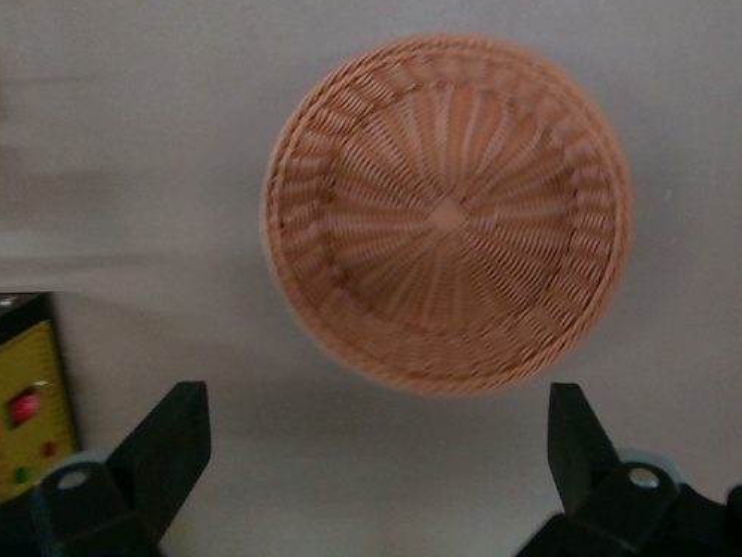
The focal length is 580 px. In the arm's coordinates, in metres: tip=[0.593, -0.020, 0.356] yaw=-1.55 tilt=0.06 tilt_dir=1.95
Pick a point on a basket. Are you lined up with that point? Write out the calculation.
Basket: pixel (445, 214)
Spot straight below the gripper: (433, 192)
Gap right in the picture: about 0.011 m
Gap up in the picture: about -0.019 m
Picture right, in the arm's axes = (cos(yaw), sin(yaw)) = (cos(-1.55), sin(-1.55)) = (0.021, -1.000)
Picture up, in the arm's axes = (-sin(yaw), cos(yaw)) = (1.000, 0.021)
Move = gap right * picture right + gap up * picture up = 0.011 * (0.021, -1.000) + (-0.019) * (1.000, 0.021) = (-0.019, -0.011) m
New position = tip + move = (0.593, -0.020) + (-0.019, -0.011) = (0.574, -0.031) m
Distance to move = sqrt((-0.019)^2 + (-0.011)^2) = 0.022 m
Lined up (within 0.02 m)? 0.022 >= 0.02, so no
